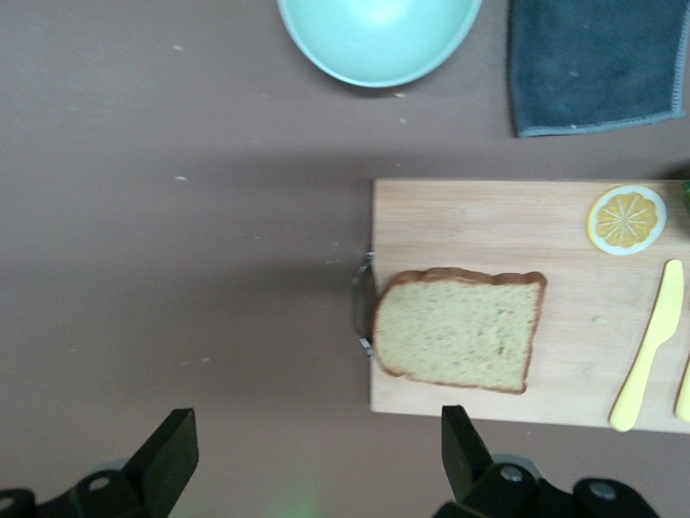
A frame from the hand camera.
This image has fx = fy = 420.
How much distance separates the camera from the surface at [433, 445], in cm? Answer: 45.1 centimetres
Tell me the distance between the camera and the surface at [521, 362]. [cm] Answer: 37.9 centimetres
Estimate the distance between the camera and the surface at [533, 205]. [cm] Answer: 34.7 centimetres
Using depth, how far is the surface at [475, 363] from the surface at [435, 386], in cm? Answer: 5.7 centimetres
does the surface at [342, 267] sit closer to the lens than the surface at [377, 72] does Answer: No
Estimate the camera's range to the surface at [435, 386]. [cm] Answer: 42.1 centimetres
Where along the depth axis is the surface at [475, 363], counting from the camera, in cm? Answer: 38.5 centimetres
